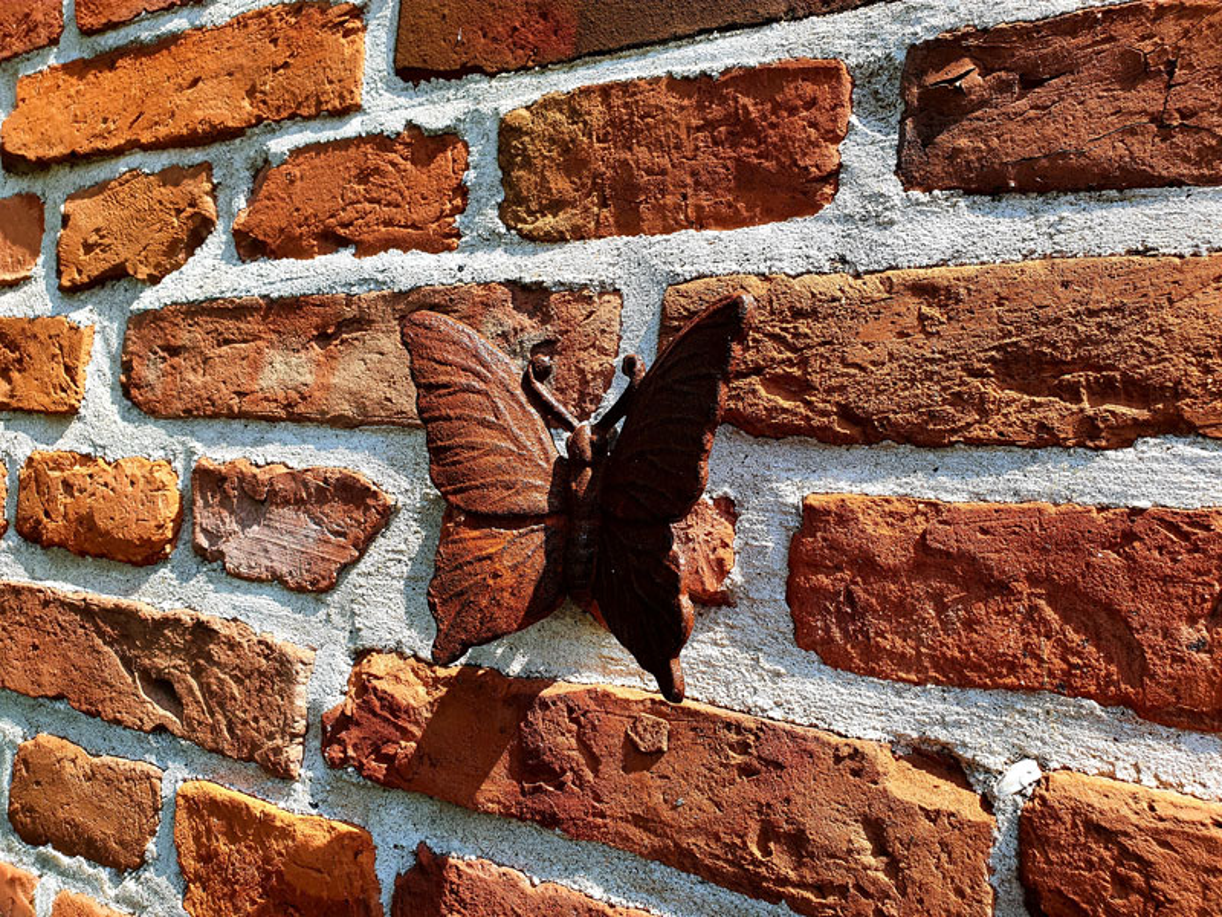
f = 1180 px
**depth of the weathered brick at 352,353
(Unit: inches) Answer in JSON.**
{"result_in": 17.6}

